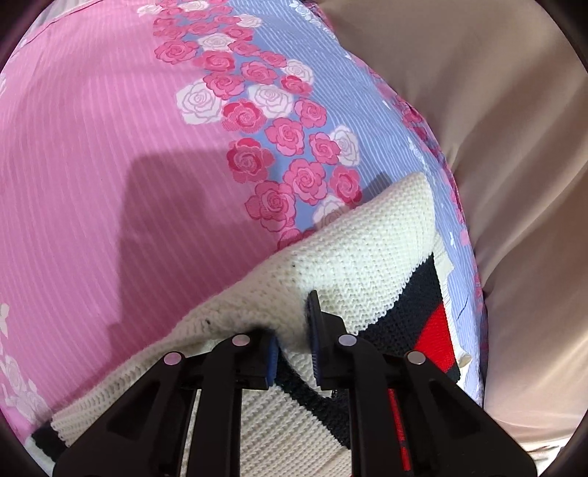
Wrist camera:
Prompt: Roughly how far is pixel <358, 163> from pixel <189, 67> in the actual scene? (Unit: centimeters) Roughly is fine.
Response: 18 centimeters

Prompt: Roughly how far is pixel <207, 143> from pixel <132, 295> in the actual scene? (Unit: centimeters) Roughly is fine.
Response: 11 centimeters

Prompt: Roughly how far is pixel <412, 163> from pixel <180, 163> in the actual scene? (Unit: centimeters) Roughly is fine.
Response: 27 centimeters

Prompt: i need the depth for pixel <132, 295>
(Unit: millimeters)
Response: 102 millimeters

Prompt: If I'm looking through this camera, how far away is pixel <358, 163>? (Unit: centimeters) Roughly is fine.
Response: 20 centimeters

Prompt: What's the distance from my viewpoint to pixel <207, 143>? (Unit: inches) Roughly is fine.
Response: 5 inches

